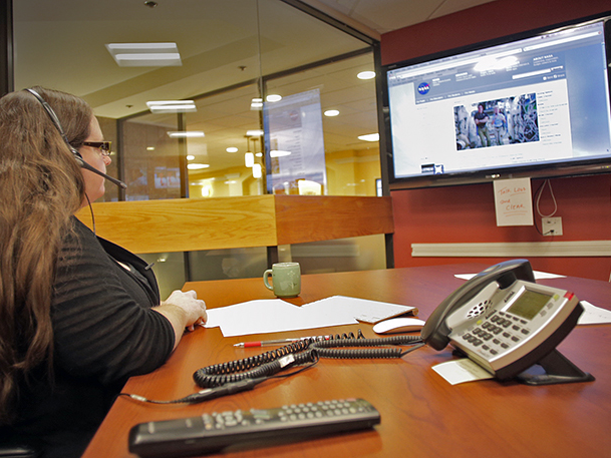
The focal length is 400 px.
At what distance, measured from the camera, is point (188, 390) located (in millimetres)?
552

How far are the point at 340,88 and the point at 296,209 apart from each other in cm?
134

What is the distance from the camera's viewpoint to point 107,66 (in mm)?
2704

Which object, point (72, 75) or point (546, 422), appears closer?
point (546, 422)

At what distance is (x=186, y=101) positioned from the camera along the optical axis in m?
2.86

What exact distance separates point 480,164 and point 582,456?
87.5 inches

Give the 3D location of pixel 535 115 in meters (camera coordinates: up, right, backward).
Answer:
(0.62, 1.25, -2.21)

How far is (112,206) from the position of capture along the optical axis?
6.64ft

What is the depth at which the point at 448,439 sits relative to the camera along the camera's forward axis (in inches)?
15.9

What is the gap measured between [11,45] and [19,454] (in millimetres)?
2298

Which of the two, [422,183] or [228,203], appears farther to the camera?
[422,183]

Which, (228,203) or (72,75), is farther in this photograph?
(72,75)

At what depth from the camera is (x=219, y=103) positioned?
2807 mm

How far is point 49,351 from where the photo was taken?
563 mm

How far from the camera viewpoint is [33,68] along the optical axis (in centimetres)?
226

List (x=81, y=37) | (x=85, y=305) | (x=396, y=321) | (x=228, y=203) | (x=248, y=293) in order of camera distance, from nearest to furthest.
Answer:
(x=85, y=305) → (x=396, y=321) → (x=248, y=293) → (x=228, y=203) → (x=81, y=37)

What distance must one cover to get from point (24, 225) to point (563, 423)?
735mm

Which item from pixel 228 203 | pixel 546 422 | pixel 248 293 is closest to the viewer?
pixel 546 422

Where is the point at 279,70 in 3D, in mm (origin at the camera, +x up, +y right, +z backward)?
(1090, -181, -2761)

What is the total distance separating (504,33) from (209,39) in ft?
6.19

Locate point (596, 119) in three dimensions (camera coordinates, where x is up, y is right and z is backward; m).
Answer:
(0.56, 1.50, -2.10)

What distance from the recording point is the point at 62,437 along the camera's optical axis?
622 mm

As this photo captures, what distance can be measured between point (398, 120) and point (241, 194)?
1.16m
